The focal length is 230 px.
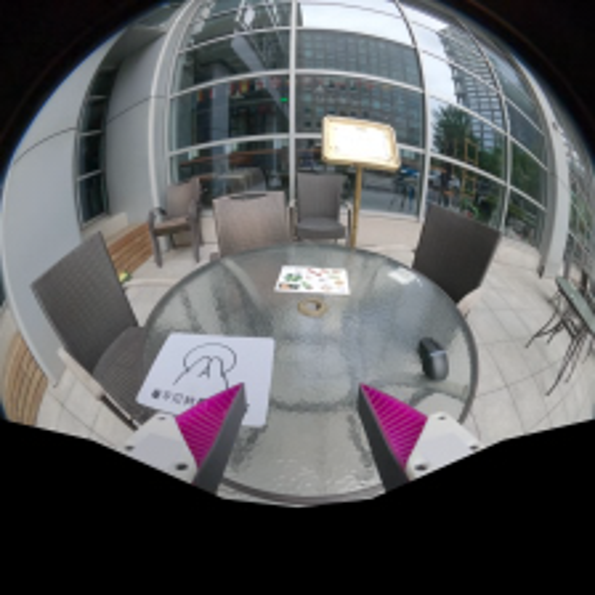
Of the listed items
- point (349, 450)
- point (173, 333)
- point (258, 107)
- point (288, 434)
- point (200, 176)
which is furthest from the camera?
point (200, 176)

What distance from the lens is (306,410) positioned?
1.180 ft

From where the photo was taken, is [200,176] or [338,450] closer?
[338,450]

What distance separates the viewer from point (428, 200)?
106.65 inches

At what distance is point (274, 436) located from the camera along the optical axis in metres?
0.32

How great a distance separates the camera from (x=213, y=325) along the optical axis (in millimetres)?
542

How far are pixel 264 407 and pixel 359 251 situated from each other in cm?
72.5

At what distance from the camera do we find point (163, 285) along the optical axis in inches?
35.01

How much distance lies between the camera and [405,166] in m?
2.56

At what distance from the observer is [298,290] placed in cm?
66.2

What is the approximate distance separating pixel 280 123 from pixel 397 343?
298.6 cm

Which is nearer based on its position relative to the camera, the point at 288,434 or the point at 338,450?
the point at 338,450

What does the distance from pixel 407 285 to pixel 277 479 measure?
0.66 m

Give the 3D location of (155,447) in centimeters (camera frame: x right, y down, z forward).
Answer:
(-6.0, 6.4, 6.7)

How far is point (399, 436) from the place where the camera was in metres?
0.09

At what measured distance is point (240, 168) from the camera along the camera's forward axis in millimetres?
2736

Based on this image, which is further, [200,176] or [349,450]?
[200,176]

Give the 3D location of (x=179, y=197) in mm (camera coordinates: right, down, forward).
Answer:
(-1584, -1319, 2607)

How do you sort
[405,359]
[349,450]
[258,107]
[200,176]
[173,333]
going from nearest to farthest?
[349,450] < [405,359] < [173,333] < [258,107] < [200,176]

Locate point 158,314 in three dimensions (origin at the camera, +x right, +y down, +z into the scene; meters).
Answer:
(-0.398, 0.051, 0.574)

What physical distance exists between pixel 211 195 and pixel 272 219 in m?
2.04

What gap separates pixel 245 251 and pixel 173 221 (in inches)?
87.07

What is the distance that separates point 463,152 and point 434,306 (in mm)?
3262
